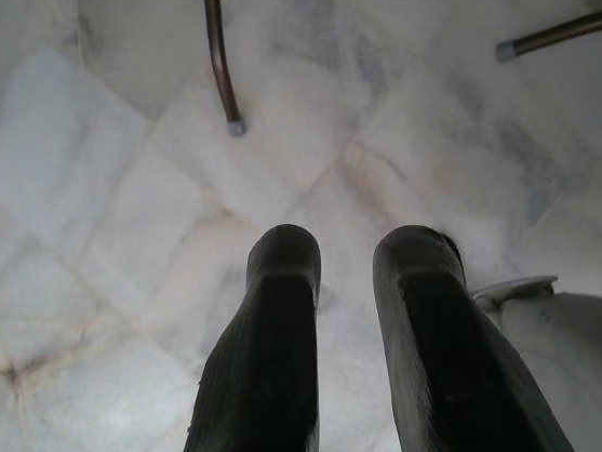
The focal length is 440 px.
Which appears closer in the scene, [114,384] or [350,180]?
[350,180]

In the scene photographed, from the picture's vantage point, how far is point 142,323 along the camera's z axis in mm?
696

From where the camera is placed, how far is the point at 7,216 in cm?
74.7

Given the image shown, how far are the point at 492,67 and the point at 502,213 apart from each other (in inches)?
8.03

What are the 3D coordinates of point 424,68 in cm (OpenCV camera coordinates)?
(17.5, -22.4, 61.5)

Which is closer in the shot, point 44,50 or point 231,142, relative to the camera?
point 231,142

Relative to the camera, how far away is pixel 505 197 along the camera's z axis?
59.6cm

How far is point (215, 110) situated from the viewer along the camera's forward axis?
0.671 meters

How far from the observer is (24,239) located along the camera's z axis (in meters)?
0.740

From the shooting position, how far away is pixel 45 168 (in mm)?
731

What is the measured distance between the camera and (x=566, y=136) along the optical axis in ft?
1.904

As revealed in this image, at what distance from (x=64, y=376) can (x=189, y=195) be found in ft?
1.214

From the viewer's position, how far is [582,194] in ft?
1.891

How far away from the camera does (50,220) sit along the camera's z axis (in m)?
0.730

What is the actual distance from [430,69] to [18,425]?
872 mm

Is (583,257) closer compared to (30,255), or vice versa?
(583,257)

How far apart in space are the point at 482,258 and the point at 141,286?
0.517 meters

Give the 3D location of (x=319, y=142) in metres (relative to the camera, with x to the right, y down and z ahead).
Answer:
(0.027, -0.123, 0.643)

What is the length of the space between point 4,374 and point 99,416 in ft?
0.618

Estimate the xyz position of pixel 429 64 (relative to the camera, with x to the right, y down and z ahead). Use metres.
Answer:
(0.183, -0.230, 0.614)

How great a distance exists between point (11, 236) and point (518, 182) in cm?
80.6
